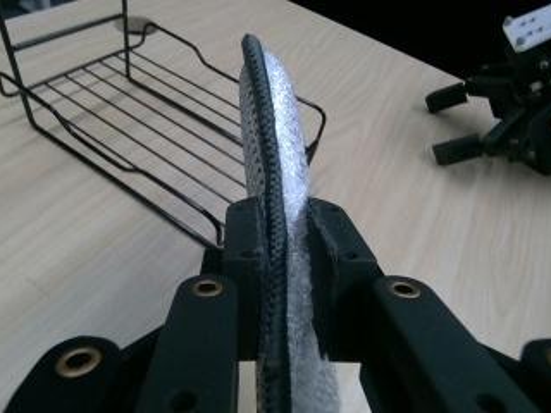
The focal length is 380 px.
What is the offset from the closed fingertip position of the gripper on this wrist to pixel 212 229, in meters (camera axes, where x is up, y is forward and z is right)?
(-0.009, 0.150, -0.047)

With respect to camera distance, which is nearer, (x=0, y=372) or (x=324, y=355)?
(x=324, y=355)

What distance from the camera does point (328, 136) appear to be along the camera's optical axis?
1.225 feet

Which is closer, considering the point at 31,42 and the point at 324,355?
the point at 324,355

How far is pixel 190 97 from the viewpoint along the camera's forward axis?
35.8 cm

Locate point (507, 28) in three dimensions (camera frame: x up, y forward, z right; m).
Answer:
(0.158, 0.344, 0.204)

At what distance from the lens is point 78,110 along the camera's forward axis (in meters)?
0.310

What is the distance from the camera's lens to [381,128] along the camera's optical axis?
1.338 ft

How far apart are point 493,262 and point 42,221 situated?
342 millimetres

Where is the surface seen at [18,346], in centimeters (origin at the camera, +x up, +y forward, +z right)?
(-7.3, 18.4, -13.4)

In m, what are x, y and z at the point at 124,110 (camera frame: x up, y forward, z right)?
(0.085, 0.323, -0.134)

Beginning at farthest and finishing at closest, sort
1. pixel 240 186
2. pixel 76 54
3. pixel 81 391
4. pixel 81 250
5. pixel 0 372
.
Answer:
pixel 76 54 > pixel 240 186 > pixel 81 250 > pixel 0 372 > pixel 81 391

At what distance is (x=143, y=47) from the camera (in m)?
0.401

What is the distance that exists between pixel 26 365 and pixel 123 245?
8.5 centimetres

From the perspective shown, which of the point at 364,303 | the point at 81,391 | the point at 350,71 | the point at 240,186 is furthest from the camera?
the point at 350,71

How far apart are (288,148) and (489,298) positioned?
0.247 meters

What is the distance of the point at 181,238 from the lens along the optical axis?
0.829 ft

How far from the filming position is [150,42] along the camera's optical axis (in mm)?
411

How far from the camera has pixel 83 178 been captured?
264 mm

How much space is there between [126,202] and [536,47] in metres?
0.358

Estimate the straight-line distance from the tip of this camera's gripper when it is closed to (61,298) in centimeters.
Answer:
16.1

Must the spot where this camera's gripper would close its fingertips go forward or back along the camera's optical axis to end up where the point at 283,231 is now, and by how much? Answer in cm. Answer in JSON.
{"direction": "back", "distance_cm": 1.9}

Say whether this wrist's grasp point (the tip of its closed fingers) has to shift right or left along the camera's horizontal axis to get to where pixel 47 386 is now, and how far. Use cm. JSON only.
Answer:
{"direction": "left", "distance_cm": 3.3}

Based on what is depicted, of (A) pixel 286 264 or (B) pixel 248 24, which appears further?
(B) pixel 248 24

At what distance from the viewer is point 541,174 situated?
1.383 ft

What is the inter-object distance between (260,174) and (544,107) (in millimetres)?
334

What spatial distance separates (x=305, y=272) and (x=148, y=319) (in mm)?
153
